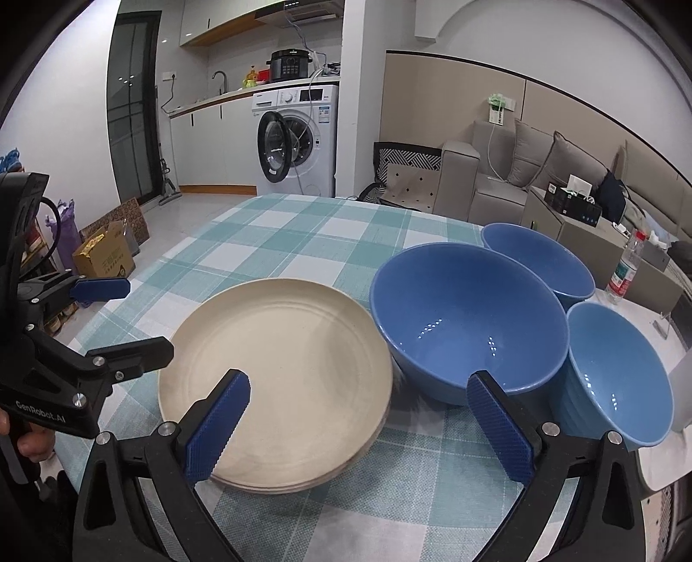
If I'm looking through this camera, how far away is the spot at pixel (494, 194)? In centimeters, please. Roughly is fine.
About 113 cm from the camera.
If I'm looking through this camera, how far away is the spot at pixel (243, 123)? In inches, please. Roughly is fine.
Estimated at 60 in.
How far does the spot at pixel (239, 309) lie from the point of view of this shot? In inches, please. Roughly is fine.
Depth: 10 in.
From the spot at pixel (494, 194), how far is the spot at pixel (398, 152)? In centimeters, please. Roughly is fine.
About 98 cm apart.
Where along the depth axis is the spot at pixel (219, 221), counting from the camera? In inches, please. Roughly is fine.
Maybe 19 in.
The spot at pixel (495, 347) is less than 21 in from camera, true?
yes
